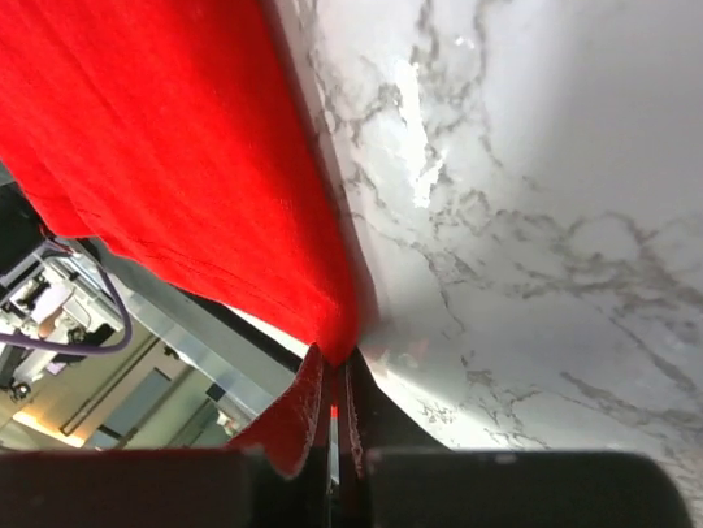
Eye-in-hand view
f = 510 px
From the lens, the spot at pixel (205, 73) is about 72 mm away.
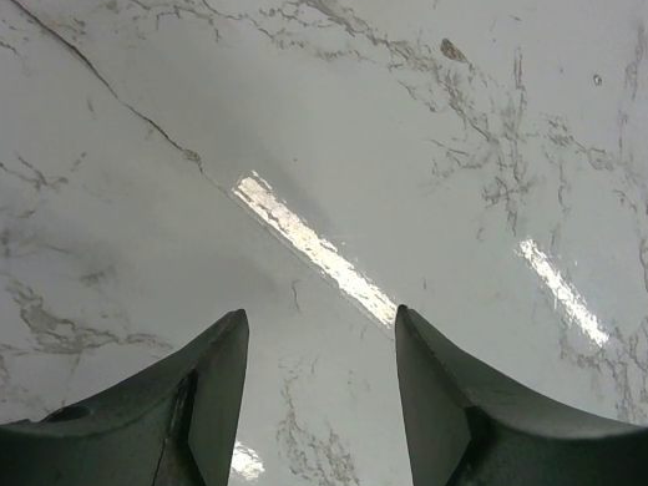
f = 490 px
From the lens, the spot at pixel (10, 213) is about 150 mm away.
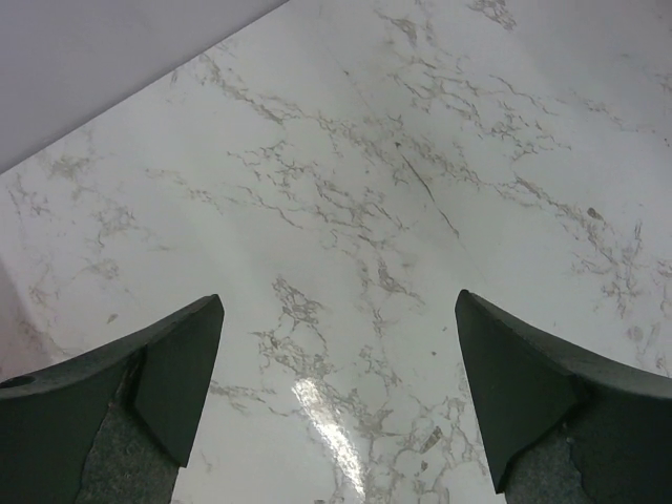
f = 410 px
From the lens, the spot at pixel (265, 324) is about 356 mm away.
